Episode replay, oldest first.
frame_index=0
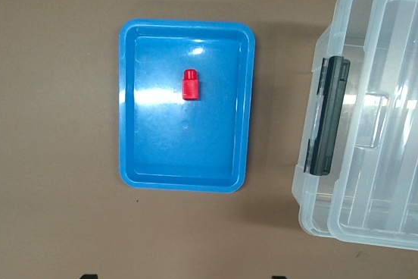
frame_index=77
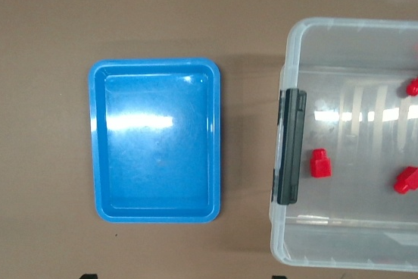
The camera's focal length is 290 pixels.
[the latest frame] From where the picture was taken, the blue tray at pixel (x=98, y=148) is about 60.4cm away.
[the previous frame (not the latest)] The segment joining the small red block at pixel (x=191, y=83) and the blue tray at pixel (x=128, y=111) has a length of 14.0cm.
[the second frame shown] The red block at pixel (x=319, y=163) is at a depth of 58.4cm.
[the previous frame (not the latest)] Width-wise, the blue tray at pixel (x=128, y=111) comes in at 26.5cm.
